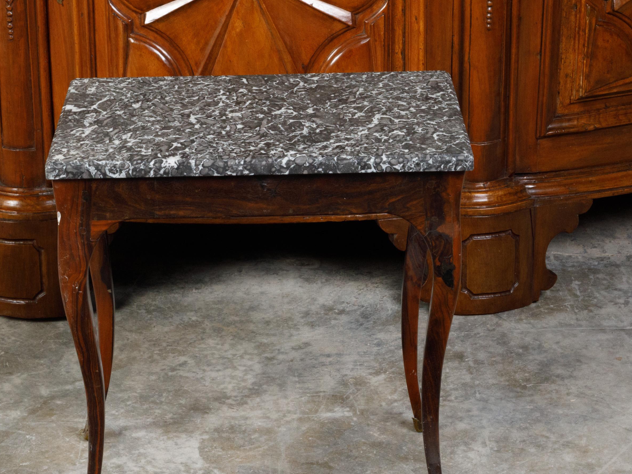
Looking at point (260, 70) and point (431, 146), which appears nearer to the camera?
point (431, 146)

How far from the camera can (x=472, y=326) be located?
2.98 m

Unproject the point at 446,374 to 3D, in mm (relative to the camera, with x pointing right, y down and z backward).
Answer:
(289, 305, -2754)

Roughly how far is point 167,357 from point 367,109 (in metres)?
0.96

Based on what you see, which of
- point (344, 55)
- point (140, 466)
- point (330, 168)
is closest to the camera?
point (330, 168)

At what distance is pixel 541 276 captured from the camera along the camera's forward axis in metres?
3.12

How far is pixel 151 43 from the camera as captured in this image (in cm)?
288

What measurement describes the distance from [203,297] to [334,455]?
0.83 metres

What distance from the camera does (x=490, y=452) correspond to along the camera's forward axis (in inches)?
96.4

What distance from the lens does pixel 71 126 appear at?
81.6 inches

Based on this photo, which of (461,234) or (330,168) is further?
(461,234)

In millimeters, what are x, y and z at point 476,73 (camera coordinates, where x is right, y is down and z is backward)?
(370, -378, -2908)

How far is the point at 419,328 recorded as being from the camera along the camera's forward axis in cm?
297

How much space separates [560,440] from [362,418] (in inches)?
15.9

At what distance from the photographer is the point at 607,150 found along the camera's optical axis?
306cm

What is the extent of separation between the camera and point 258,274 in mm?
3298

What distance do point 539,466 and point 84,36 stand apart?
141cm

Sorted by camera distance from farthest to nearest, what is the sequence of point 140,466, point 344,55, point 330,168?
point 344,55, point 140,466, point 330,168

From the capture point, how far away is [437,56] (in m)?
2.90

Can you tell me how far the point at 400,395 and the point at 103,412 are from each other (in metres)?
0.78

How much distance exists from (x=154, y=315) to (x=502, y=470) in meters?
1.04

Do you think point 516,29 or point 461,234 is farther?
point 516,29

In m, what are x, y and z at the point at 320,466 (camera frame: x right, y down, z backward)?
(0.01, 0.45, -2.40)
